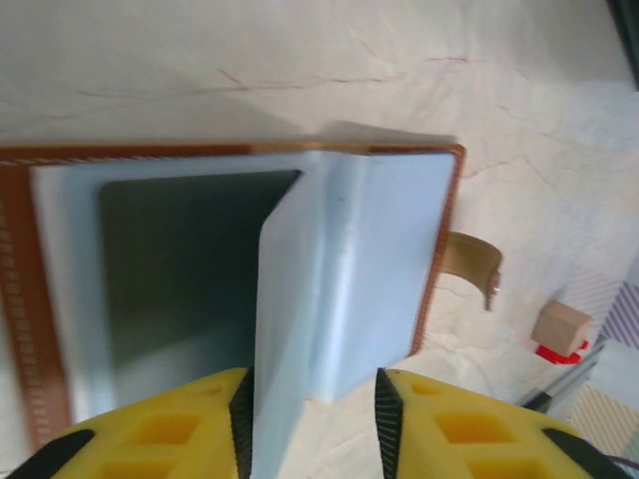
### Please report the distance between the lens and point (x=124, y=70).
About 83 mm

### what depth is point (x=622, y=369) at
About 574 mm

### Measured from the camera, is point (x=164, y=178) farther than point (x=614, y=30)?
No

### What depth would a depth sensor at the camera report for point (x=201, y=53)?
About 91 mm

